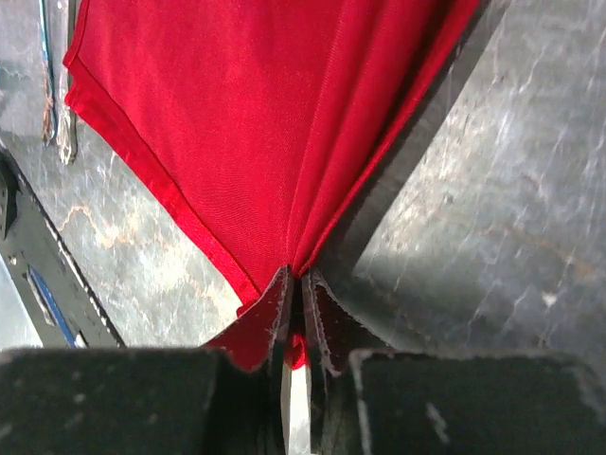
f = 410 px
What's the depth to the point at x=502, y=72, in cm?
About 10.4 cm
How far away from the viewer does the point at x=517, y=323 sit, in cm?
About 10.7 cm
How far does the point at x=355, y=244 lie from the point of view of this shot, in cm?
About 13.9 cm
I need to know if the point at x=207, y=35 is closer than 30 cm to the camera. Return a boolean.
True
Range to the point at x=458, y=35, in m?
About 0.108 m
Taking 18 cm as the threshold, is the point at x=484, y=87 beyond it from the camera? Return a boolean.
False
